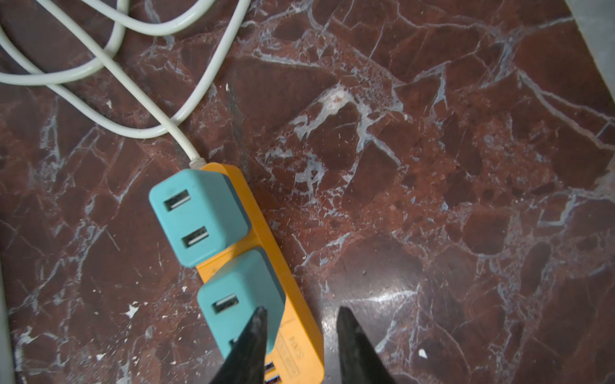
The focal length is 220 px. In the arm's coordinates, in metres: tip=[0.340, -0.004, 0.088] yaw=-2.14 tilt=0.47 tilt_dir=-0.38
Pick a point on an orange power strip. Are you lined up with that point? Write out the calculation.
Orange power strip: at (299, 332)
Where the gripper would land: (306, 259)
Error right in the image ≈ -0.003 m
Error up in the image ≈ -0.039 m
Image right, in the arm's axes = (cos(yaw), sin(yaw)) = (cos(-2.14), sin(-2.14)) = (-0.539, -0.842)
Image up, in the arm's axes = (-sin(yaw), cos(yaw)) = (0.842, -0.539)
Move = error right × image right + error up × image up = -0.003 × (-0.539, -0.842) + (-0.039) × (0.842, -0.539) = (-0.031, 0.024) m
Goal = tip + move = (0.340, -0.004) + (-0.031, 0.024) = (0.309, 0.020) m
Length of the move = √((-0.031)² + 0.024²) = 0.039 m
Lined up (within 0.02 m)? 0.039 ≥ 0.02, so no
